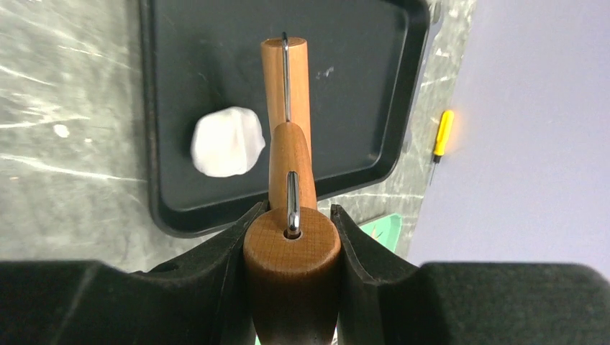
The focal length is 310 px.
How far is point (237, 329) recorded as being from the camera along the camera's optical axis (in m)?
0.089

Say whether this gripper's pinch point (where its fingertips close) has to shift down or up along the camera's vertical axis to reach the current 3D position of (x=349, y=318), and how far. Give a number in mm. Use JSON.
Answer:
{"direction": "down", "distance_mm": 19}

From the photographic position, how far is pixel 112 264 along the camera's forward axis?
248 mm

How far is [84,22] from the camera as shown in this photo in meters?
0.186

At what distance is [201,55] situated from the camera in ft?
0.786

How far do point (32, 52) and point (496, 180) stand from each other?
0.610m

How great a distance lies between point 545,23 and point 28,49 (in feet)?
1.963

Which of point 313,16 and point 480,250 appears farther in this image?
point 480,250

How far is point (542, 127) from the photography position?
18.86 inches

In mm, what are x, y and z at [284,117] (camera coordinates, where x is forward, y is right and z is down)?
(204, -17, -35)

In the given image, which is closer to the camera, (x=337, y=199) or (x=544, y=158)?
(x=337, y=199)

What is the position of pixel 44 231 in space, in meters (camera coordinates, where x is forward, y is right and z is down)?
(0.209, -0.180, 0.041)

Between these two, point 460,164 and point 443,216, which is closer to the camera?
point 460,164

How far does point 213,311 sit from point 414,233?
0.669 m

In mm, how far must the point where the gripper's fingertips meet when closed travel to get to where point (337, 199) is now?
288

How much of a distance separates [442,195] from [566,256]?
212 mm

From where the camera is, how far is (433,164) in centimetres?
61.5

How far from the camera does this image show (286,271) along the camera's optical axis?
0.089 m

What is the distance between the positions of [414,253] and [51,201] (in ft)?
2.132

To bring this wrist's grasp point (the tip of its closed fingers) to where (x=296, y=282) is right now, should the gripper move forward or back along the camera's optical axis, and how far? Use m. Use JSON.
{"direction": "back", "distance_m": 0.059}

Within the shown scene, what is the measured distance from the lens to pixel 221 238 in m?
0.097

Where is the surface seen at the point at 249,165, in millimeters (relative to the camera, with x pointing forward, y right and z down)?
(284, -55, -5)

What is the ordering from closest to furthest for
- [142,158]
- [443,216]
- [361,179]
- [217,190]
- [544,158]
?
[142,158] < [217,190] < [361,179] < [544,158] < [443,216]

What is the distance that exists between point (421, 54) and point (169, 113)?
0.322 meters

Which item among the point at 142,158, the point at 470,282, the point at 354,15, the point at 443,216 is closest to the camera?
the point at 470,282

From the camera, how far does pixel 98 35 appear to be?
19.2cm

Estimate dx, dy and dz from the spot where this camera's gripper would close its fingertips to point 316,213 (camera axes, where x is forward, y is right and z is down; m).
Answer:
(-0.039, 0.008, -0.004)
